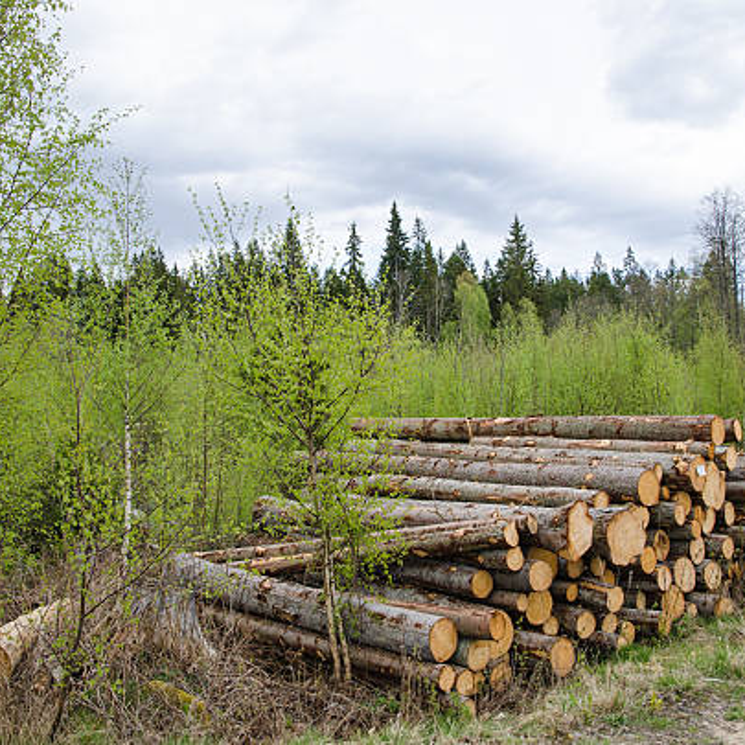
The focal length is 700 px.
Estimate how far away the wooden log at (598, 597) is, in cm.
578.5
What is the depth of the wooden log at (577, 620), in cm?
570.3
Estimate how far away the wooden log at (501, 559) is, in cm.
542.2
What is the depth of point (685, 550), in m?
6.545
